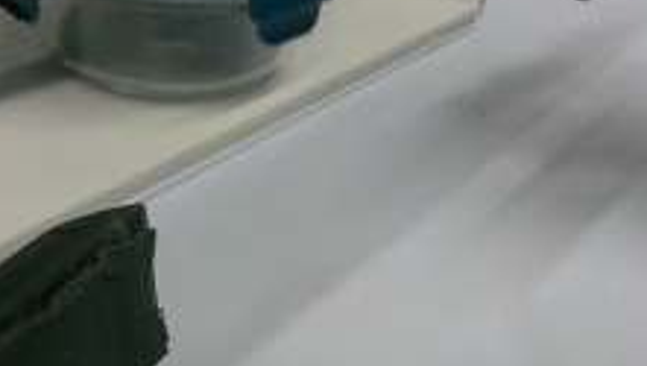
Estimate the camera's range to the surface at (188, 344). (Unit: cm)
~23 cm
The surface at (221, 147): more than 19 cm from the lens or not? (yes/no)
Yes
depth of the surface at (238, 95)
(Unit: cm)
~32 cm
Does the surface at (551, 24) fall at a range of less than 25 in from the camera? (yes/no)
Yes
